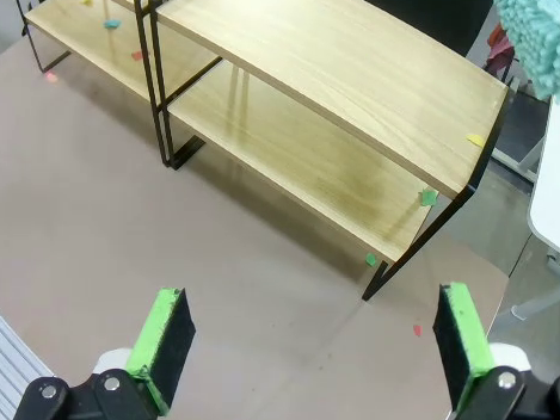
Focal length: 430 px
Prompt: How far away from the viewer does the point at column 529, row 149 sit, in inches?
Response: 74.3in

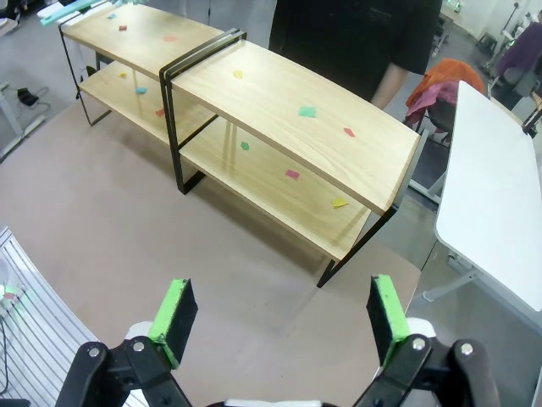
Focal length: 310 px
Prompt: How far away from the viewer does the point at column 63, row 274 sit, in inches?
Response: 23.1in

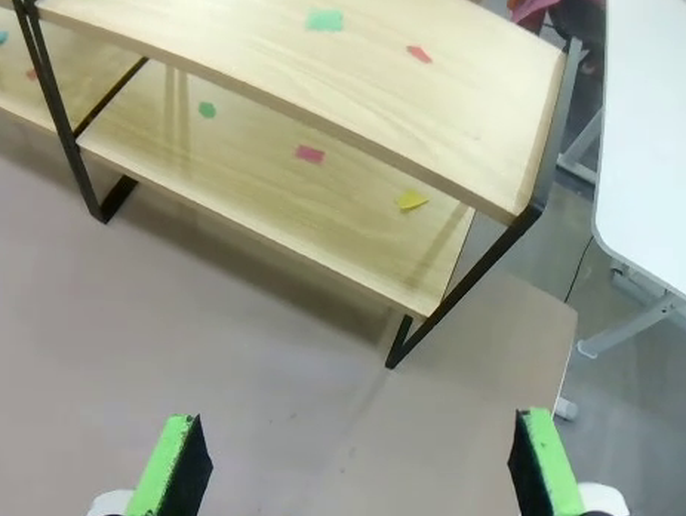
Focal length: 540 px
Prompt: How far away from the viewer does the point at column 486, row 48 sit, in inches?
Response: 15.5in

